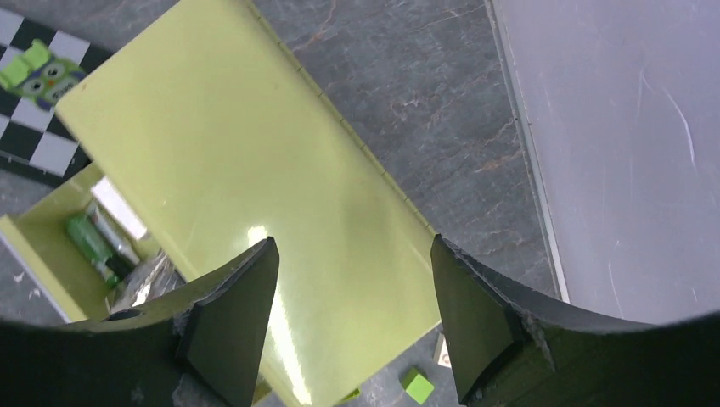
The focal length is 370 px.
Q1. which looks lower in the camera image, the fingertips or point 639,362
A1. point 639,362

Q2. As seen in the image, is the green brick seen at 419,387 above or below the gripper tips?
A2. below

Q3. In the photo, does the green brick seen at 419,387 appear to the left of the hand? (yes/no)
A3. no

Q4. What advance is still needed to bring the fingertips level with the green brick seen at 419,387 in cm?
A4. 1.6

